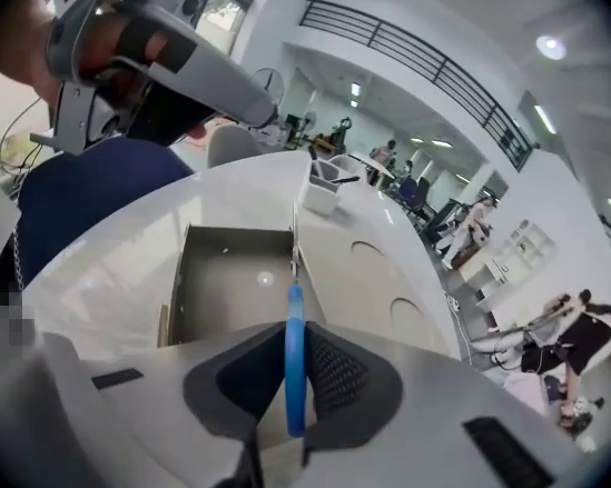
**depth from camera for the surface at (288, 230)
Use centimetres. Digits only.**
23.7

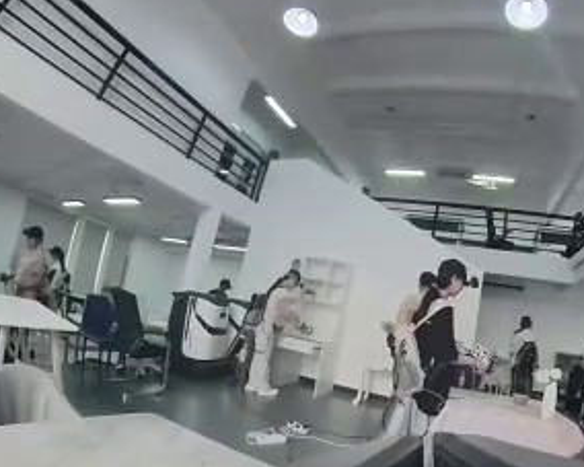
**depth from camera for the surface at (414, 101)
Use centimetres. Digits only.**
569.9

